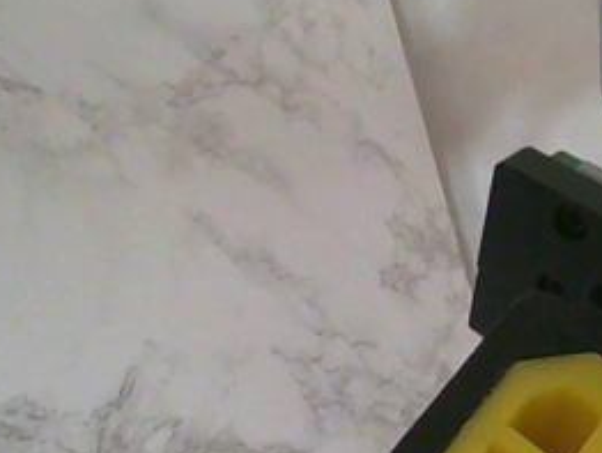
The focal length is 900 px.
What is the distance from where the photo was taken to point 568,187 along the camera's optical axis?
0.15 m

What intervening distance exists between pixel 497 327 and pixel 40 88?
265 millimetres

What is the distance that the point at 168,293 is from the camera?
1.269 ft

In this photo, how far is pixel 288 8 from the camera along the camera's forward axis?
57.9 centimetres

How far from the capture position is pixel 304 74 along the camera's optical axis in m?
0.57

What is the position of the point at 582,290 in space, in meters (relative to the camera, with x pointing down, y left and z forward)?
(0.011, -0.047, 0.147)

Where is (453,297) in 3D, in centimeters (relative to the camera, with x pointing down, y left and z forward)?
(5.7, -12.1, 70.4)

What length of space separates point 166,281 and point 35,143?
0.259 feet

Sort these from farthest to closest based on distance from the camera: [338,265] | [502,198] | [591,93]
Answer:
[591,93]
[338,265]
[502,198]

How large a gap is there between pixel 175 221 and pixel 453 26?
463 millimetres

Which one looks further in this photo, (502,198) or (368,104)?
(368,104)

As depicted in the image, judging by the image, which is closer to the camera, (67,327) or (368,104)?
(67,327)

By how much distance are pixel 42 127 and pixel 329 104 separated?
10.60 inches

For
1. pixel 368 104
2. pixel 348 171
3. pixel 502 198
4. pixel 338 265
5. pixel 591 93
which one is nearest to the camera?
pixel 502 198

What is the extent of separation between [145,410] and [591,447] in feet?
0.84

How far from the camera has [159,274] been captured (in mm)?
384

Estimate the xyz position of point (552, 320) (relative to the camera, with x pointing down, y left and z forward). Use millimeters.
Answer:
(14, -38, 132)

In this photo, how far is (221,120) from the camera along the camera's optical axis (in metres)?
0.47

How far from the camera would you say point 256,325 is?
43.9cm

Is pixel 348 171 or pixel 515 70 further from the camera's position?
pixel 515 70

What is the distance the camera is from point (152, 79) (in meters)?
0.42

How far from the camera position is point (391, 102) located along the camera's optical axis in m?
0.70

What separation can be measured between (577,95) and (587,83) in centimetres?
1.2
